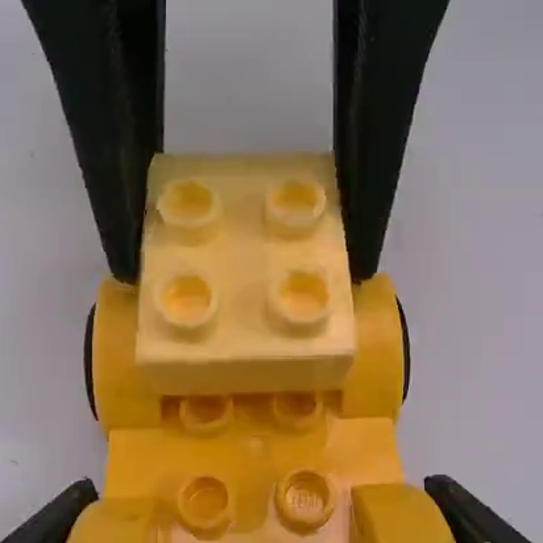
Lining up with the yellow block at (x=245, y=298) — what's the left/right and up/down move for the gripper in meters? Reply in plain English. 0.003 meters to the left and 0.041 meters up in the tool frame.
